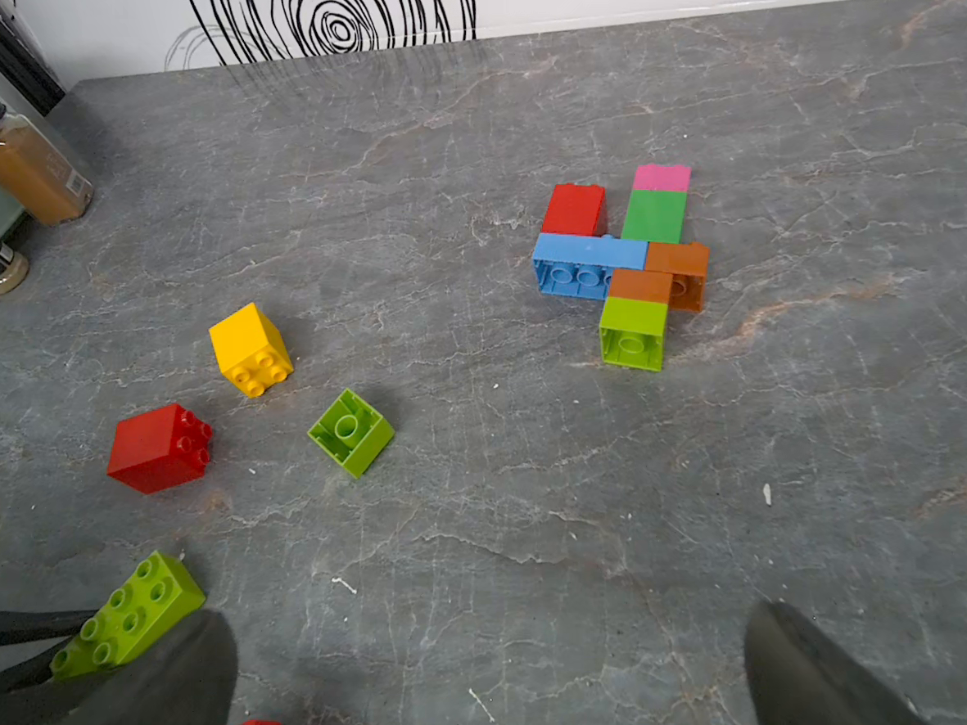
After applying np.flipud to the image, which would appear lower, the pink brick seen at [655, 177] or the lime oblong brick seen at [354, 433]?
the pink brick
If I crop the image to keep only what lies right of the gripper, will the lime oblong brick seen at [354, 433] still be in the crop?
no
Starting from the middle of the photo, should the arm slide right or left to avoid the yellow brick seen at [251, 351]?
right
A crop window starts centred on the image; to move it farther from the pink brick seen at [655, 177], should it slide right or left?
left
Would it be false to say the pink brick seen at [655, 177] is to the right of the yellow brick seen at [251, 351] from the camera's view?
no
